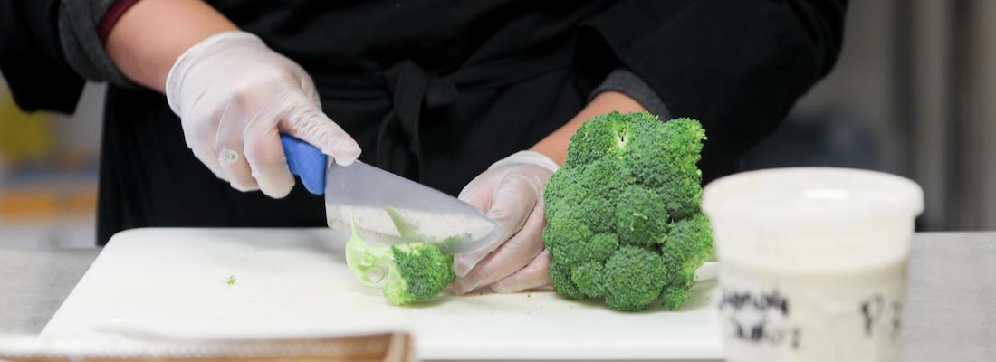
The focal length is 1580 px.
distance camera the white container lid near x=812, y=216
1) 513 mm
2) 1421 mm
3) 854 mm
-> 3) 854 mm
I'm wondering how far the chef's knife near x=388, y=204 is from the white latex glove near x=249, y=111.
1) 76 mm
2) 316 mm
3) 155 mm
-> 3) 155 mm
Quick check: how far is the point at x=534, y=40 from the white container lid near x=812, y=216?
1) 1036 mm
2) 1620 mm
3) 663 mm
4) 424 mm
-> 3) 663 mm
